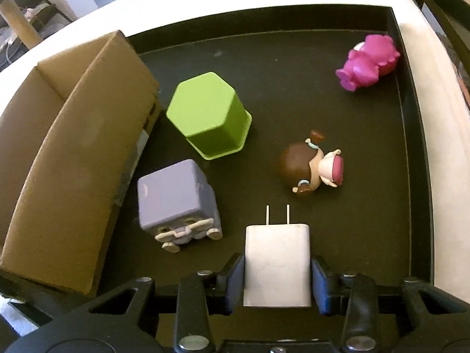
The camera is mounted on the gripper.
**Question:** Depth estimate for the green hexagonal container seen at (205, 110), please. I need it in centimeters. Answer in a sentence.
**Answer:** Seen from the camera, the green hexagonal container seen at (205, 110) lies at a depth of 18.7 cm.

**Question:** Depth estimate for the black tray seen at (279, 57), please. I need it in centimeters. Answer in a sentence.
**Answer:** Seen from the camera, the black tray seen at (279, 57) lies at a depth of 26.8 cm.

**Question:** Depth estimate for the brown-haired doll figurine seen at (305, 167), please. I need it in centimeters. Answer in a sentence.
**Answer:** Seen from the camera, the brown-haired doll figurine seen at (305, 167) lies at a depth of 18.5 cm.

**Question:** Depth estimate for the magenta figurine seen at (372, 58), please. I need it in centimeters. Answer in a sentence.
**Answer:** Seen from the camera, the magenta figurine seen at (372, 58) lies at a depth of 21.1 cm.

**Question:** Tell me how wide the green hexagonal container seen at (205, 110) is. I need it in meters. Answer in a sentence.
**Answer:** To fit around the green hexagonal container seen at (205, 110), the fingers should spread 0.046 m.

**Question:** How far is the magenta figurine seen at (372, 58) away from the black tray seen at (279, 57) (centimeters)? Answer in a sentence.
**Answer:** The real-world distance between the magenta figurine seen at (372, 58) and the black tray seen at (279, 57) is approximately 10.0 cm.

